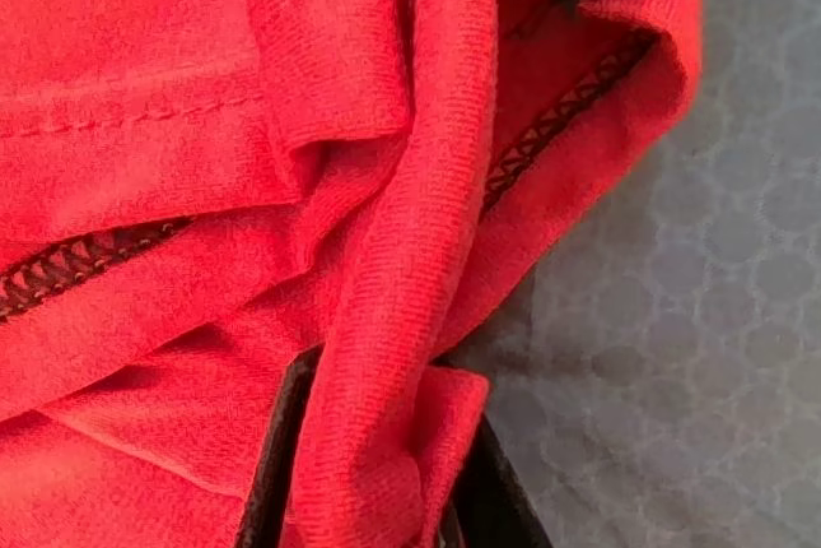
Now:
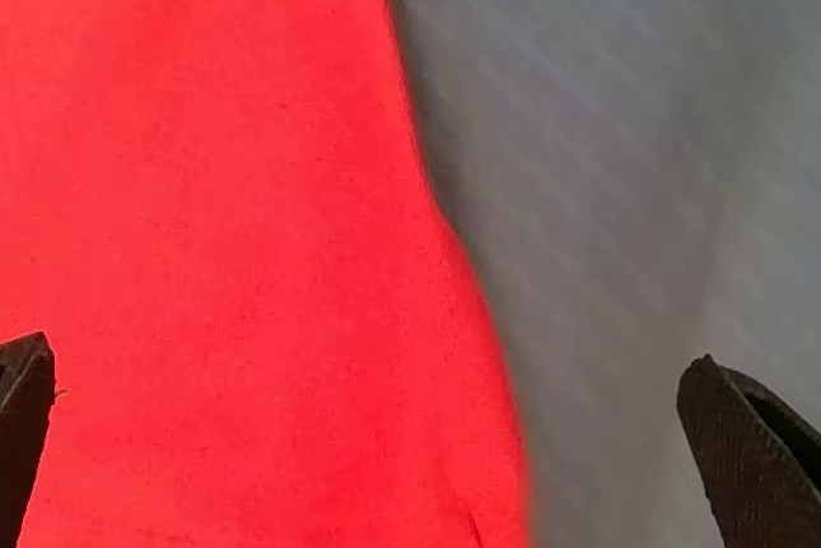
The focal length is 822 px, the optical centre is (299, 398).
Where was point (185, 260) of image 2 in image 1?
out of view
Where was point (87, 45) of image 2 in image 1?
out of view
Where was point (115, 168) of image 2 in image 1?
out of view
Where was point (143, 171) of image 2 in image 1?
out of view
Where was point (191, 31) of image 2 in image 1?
out of view
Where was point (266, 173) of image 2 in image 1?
out of view
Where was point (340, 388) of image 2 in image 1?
out of view
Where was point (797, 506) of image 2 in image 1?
on the gripper
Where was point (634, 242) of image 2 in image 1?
out of view
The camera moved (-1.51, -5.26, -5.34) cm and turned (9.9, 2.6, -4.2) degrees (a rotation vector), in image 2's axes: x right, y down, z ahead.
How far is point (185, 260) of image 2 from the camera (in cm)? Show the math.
Match in image 1: out of view, so can't triangulate
Depth by eye ~ 16.3 cm
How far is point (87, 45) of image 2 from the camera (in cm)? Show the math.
Match in image 1: out of view, so can't triangulate
Depth by eye ~ 15.8 cm
